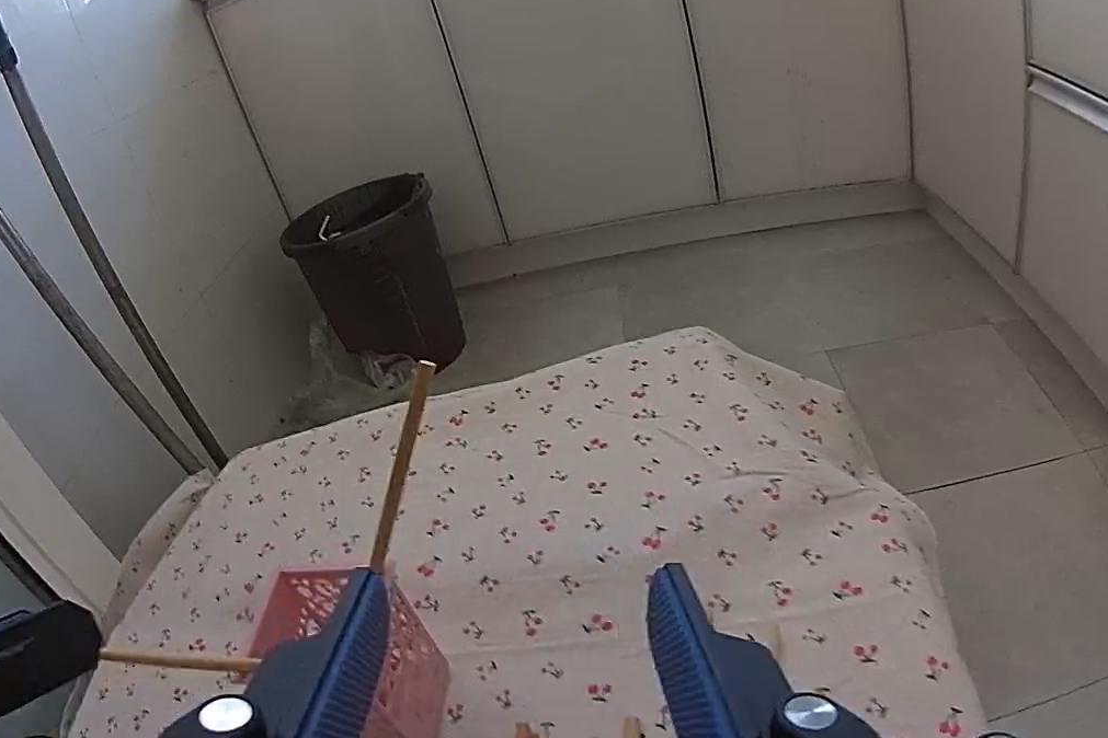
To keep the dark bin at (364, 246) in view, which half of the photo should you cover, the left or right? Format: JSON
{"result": "right"}
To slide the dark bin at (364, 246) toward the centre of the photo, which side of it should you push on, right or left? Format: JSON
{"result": "left"}
